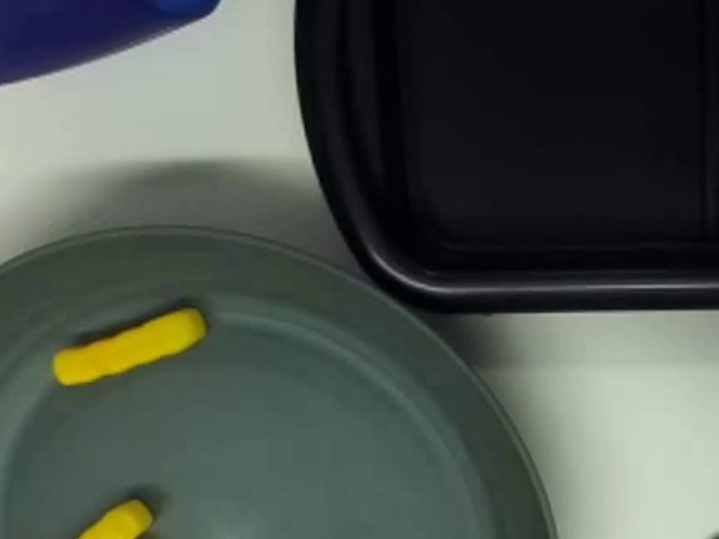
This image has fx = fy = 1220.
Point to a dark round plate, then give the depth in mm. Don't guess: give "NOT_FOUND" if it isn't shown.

(355,496), 453 millimeters

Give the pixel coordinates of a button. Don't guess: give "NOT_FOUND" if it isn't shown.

NOT_FOUND

